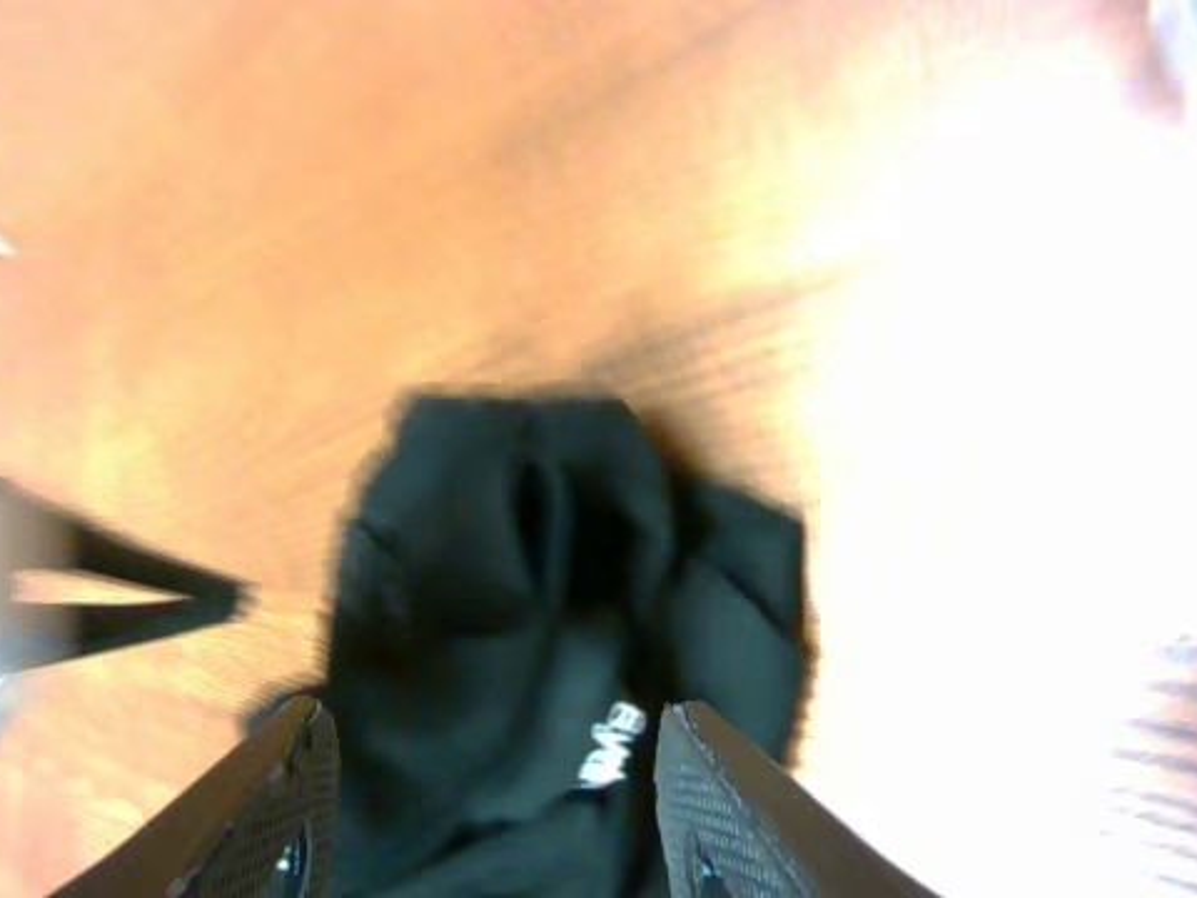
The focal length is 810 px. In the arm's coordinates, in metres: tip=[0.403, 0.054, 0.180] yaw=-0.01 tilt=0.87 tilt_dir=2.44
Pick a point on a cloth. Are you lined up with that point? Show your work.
Cloth: at (569, 582)
Spot straight below the gripper: (938, 609)
Error right in the image ~ -0.087 m
Error up in the image ~ 0.006 m
Image right, in the arm's axes = (cos(yaw), sin(yaw)) = (cos(-0.01), sin(-0.01)) = (1.000, -0.010)
Image up, in the arm's axes = (-sin(yaw), cos(yaw)) = (0.010, 1.000)
Move = error right * image right + error up * image up = -0.087 * (1.000, -0.010) + 0.006 * (0.010, 1.000) = (-0.087, 0.007) m
New position = tip + move = (0.403, 0.054) + (-0.087, 0.007) = (0.316, 0.061) m
Length of the move = sqrt((-0.087)**2 + 0.007**2) = 0.087 m
Lined up (within 0.02 m)? 0.087 >= 0.02, so no
